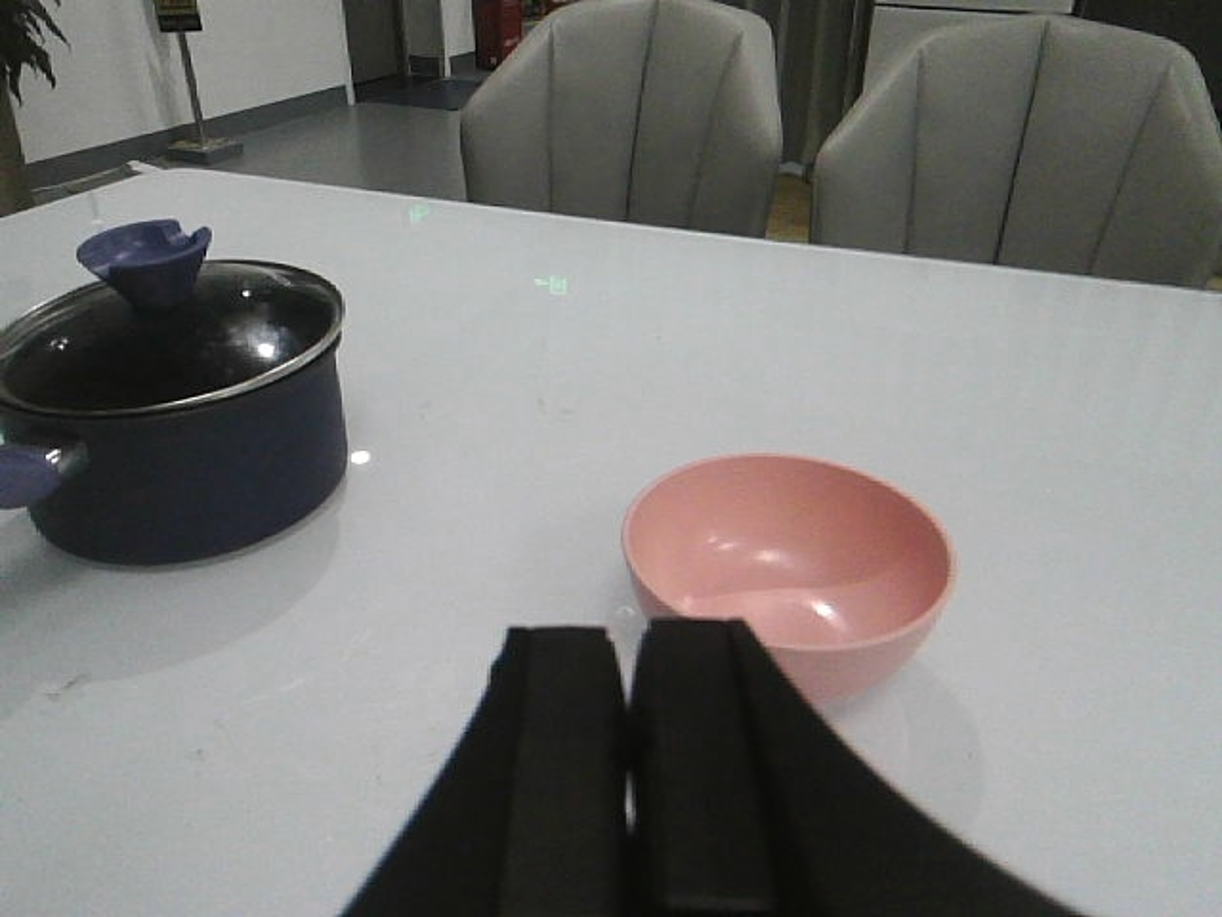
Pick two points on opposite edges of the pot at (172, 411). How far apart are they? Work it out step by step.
Real size: about 17.1 cm
Edge pixels: (173, 222), (173, 560)
Apparent size = 560 - 222 = 338 px
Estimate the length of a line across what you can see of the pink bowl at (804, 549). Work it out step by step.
Real size: about 13.5 cm
Edge pixels: (650, 487), (925, 634)
Apparent size = sqrt((925 - 650)^2 + (634 - 487)^2) = 312 px
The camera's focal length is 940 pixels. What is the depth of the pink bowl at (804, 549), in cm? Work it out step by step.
Distance = focal length * real size / apparent size = 940 * 13.5 / 312 = 40.7 cm
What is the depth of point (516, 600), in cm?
44.2
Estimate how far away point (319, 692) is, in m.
0.390
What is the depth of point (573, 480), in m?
0.534
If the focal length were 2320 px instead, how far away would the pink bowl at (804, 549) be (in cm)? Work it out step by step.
Distance = focal length * real size / apparent size = 2320 * 13.5 / 312 = 100.4 cm
